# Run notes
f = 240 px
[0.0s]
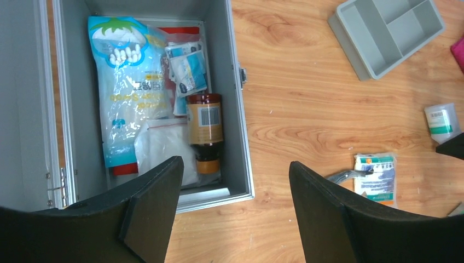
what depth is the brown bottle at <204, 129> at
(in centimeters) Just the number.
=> 28.2
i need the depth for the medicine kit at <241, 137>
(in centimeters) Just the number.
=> 23.9
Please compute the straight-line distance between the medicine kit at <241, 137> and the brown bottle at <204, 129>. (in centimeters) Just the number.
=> 6.2
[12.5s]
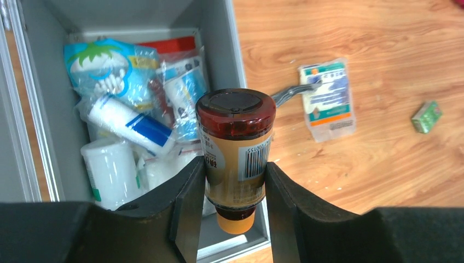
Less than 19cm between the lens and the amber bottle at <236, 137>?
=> yes
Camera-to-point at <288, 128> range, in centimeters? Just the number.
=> 35.6
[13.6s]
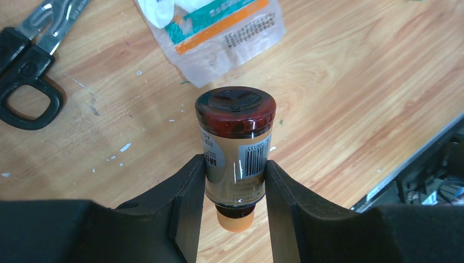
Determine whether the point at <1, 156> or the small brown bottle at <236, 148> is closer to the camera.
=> small brown bottle at <236, 148>
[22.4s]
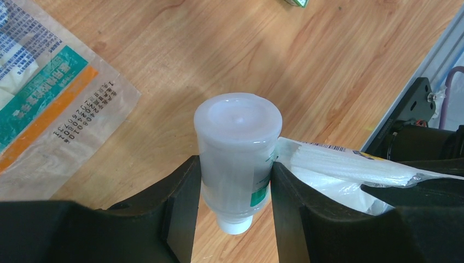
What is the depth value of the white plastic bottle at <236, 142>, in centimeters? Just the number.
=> 11.0
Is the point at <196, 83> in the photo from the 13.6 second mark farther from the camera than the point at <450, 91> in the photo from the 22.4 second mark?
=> no
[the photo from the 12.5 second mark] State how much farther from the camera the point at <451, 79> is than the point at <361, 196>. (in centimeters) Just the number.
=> 8.3
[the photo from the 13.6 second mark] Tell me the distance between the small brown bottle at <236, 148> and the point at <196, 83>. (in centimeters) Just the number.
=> 8.2
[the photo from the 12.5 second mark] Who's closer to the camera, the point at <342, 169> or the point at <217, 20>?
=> point at <217, 20>
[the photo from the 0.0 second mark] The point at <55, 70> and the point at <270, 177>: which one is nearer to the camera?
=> point at <55, 70>
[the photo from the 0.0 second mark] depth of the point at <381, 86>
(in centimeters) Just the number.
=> 45.5
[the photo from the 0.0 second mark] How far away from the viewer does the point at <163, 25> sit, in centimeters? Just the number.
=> 33.5
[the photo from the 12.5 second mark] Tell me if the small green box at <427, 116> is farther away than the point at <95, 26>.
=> yes
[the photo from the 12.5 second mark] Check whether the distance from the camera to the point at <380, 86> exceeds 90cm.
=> no
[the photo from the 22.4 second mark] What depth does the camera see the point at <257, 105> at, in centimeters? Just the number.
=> 13.0
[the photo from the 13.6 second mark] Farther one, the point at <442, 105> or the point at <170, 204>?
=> point at <442, 105>
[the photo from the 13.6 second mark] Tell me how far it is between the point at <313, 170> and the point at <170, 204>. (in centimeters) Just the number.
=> 20.2
